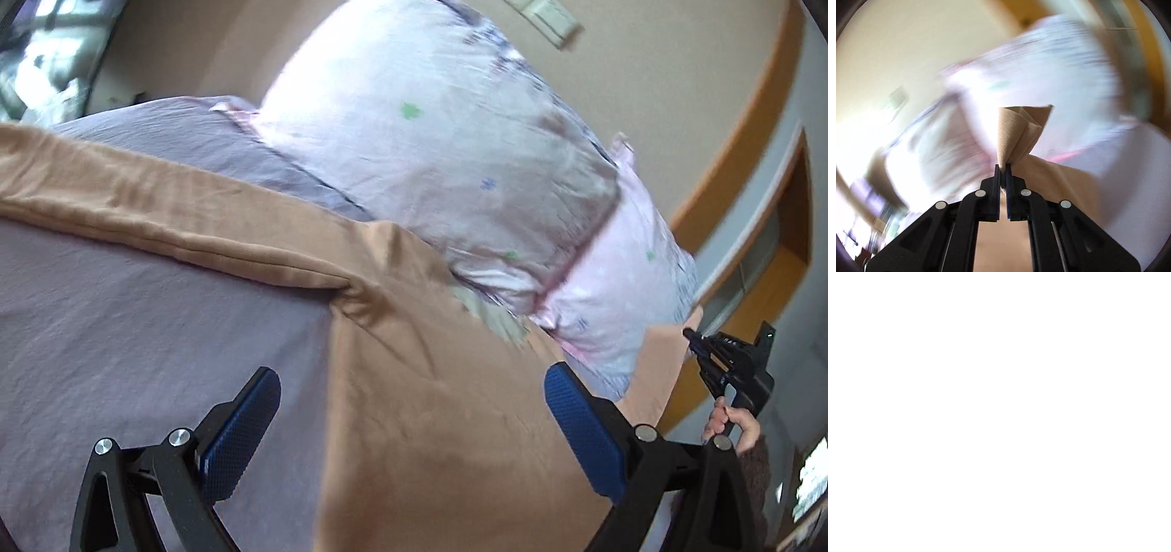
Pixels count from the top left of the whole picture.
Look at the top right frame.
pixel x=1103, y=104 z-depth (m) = 0.208
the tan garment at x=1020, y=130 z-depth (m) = 0.115
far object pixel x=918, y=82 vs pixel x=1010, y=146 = pixel x=918, y=82
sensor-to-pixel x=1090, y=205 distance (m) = 0.192
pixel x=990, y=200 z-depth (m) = 0.075
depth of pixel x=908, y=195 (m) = 0.415
